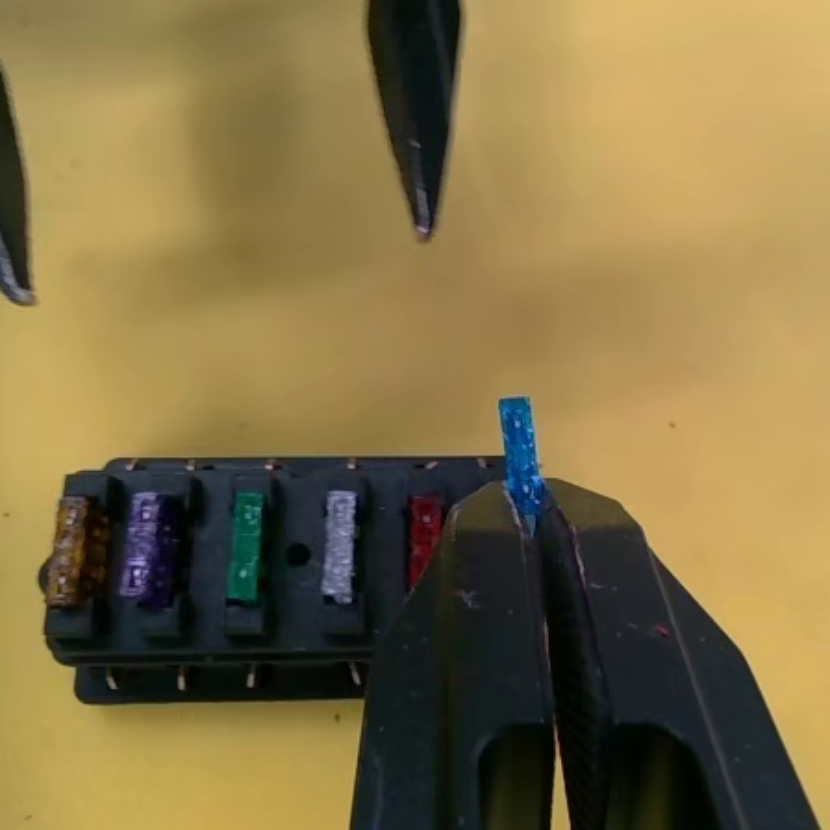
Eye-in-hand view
Query: From where this photo was taken, how far away is the red fuse near (x=427, y=508)?
Result: About 13.1 centimetres.
Query: Could you tell me how long the purple fuse near (x=154, y=523) is in the real world?
Result: About 1.9 centimetres.
Query: For this image, determine the depth of the purple fuse near (x=154, y=523).
Result: About 12.6 centimetres.
